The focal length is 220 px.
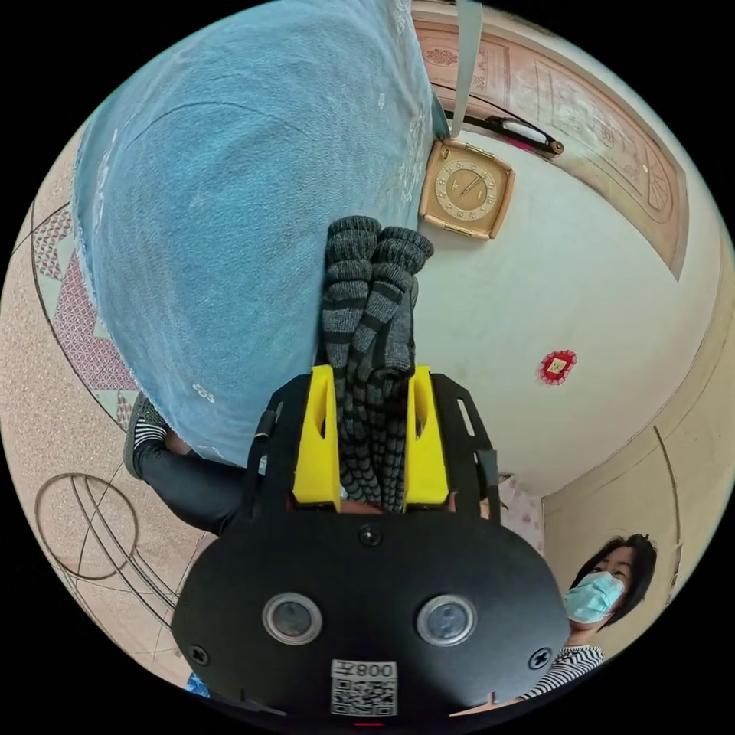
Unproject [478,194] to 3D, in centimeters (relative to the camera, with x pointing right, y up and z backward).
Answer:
(51.8, 86.6, -73.9)

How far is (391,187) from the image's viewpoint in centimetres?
32.7

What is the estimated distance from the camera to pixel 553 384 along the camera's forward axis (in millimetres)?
1354

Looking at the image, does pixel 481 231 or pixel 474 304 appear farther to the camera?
pixel 474 304

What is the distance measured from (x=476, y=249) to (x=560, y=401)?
1474mm

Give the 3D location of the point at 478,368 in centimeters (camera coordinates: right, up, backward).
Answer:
(79.7, 4.5, -148.0)

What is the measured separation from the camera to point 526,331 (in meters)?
1.186

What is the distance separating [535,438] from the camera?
177.7 centimetres

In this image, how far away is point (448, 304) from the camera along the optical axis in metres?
1.249

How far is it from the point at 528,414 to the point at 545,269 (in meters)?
1.275

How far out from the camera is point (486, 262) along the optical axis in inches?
39.86

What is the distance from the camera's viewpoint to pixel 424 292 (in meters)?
1.242

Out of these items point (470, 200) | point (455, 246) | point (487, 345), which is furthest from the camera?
point (487, 345)

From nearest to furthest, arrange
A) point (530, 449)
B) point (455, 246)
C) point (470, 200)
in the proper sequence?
point (470, 200) → point (455, 246) → point (530, 449)

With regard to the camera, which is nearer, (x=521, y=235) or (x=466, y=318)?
(x=521, y=235)

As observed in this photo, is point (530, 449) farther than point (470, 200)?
Yes

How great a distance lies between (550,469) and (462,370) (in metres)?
2.171

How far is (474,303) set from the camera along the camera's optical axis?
46.93 inches

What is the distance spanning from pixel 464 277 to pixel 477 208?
406 mm

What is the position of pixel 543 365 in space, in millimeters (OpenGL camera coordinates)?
(1271, 67, -1290)

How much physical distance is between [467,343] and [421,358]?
0.355 meters

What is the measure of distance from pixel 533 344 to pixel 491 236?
0.788 metres

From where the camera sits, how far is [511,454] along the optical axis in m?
2.038
